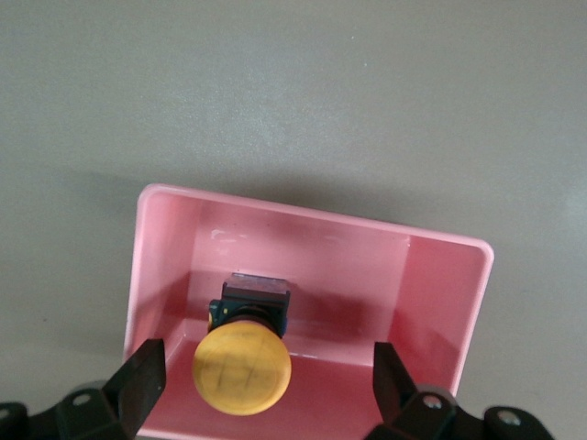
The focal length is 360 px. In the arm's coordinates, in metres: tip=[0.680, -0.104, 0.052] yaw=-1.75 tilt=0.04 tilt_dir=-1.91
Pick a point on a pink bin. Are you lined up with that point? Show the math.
Pink bin: pixel (440, 275)
Spot straight below the gripper: (272, 350)
Gap right in the image ≈ 0.085 m
Gap up in the image ≈ 0.030 m
Image right, in the arm's axes = (cos(yaw), sin(yaw)) = (cos(-1.75), sin(-1.75)) = (-0.178, -0.984)
Image up, in the arm's axes = (-sin(yaw), cos(yaw)) = (0.984, -0.178)
Move = gap right * image right + gap up * image up = 0.085 * (-0.178, -0.984) + 0.030 * (0.984, -0.178) = (0.014, -0.089) m
Target = tip + move = (0.680, -0.104) + (0.014, -0.089) = (0.694, -0.193) m
Distance to move = sqrt(0.014^2 + (-0.089)^2) = 0.090 m
Lined up (within 0.02 m)? 0.090 >= 0.02, so no
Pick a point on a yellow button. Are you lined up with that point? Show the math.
Yellow button: pixel (241, 372)
Spot straight below the gripper: (272, 350)
Gap right in the image ≈ -0.011 m
Gap up in the image ≈ 0.006 m (measured in the arm's xy plane; from this camera angle, the point appears below the landing spot)
Image right, in the arm's axes = (cos(yaw), sin(yaw)) = (cos(-1.75), sin(-1.75)) = (-0.178, -0.984)
Image up, in the arm's axes = (-sin(yaw), cos(yaw)) = (0.984, -0.178)
Move = gap right * image right + gap up * image up = -0.011 * (-0.178, -0.984) + 0.006 * (0.984, -0.178) = (0.008, 0.010) m
Target = tip + move = (0.680, -0.104) + (0.008, 0.010) = (0.688, -0.094) m
Distance to move = sqrt(0.008^2 + 0.010^2) = 0.013 m
Lined up (within 0.02 m)? 0.013 < 0.02, so yes
